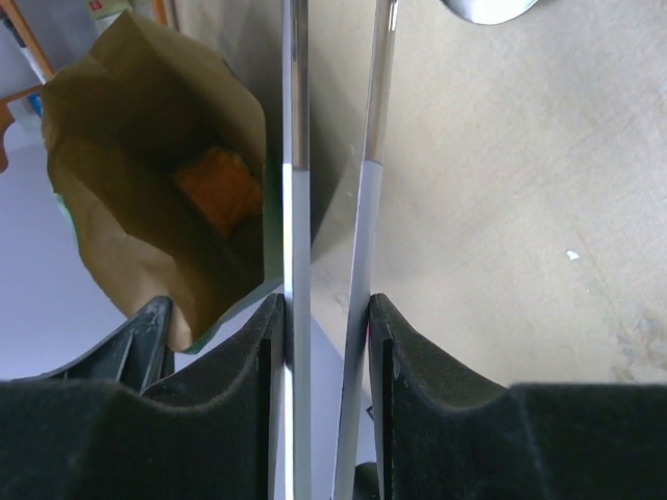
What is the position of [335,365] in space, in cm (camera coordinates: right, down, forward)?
(0.3, 20.2, 78.9)

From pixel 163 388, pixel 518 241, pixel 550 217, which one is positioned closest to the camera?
pixel 163 388

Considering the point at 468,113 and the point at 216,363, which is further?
the point at 468,113

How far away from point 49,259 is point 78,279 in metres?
0.060

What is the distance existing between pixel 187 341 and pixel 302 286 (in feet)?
0.722

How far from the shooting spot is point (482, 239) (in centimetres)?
27.8

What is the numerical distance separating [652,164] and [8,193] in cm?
91.4

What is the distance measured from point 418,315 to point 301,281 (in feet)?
0.971

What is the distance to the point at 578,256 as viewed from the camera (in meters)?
0.222

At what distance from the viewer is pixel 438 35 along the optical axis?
221mm

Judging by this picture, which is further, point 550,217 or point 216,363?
point 550,217

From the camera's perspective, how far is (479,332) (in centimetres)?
34.1

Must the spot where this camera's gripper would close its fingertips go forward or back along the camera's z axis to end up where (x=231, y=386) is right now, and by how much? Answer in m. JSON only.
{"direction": "back", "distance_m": 0.075}

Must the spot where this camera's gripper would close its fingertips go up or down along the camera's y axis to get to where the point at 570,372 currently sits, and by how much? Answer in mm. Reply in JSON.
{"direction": "down", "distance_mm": 58}

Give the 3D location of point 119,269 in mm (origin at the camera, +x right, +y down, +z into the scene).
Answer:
(-160, 14, 335)

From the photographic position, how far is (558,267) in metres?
0.237

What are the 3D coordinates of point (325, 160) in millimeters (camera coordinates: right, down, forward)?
(-7, -79, 400)

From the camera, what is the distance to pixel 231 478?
63mm

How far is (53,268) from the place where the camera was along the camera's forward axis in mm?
749

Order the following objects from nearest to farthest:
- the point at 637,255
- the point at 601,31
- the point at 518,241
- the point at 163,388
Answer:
the point at 163,388 → the point at 601,31 → the point at 637,255 → the point at 518,241

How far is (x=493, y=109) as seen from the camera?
0.713ft

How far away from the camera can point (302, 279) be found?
0.136 meters

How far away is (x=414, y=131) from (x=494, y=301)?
4.92 inches

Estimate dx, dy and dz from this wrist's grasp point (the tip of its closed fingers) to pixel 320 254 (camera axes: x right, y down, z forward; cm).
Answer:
(-1.4, -1.2, 40.3)

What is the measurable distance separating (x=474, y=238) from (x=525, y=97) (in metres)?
0.104

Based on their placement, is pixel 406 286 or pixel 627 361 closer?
pixel 627 361

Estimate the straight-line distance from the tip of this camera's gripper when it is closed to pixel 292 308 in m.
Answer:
0.021
